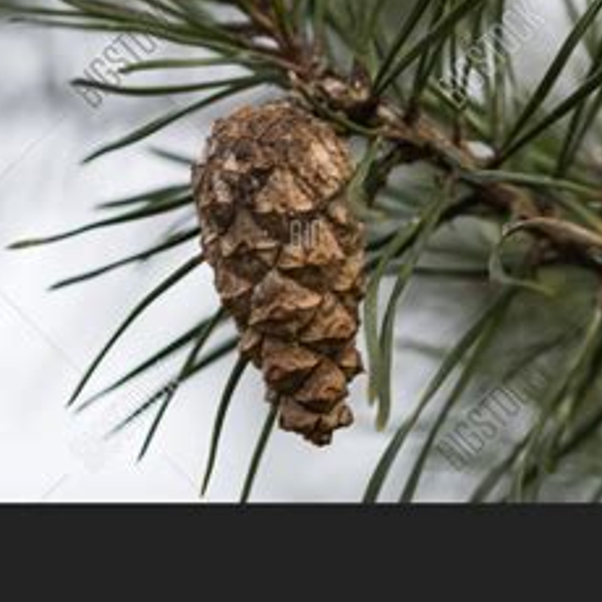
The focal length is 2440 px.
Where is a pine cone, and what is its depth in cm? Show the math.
Pixel: (286, 257)
Edge pixels: (260, 106), (323, 443)
Size in the image = sqrt((323 - 260)^2 + (443 - 106)^2) = 343 px
Physical size: about 4.6 cm
Distance from the camera = focal length * physical size / size in the image = 2440 * 4.6 / 343 = 32.7 cm
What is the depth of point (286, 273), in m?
0.324
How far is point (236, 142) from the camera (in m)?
0.331
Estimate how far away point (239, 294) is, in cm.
32.6
